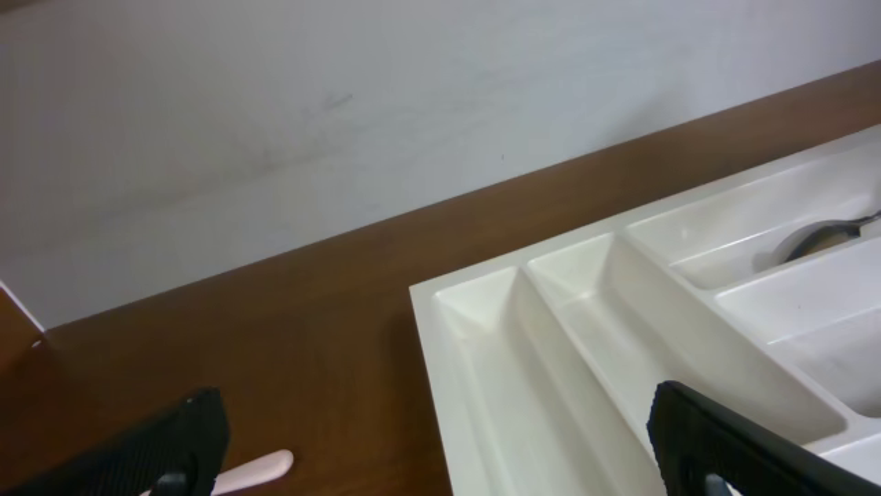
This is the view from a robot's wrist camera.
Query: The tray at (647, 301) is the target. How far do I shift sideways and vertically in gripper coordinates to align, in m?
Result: Right: 0.149 metres and down: 0.104 metres
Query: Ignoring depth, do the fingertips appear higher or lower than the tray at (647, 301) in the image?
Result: Lower
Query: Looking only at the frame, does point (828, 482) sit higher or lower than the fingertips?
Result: Lower
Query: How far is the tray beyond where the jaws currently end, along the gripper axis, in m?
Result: Around 0.203 metres
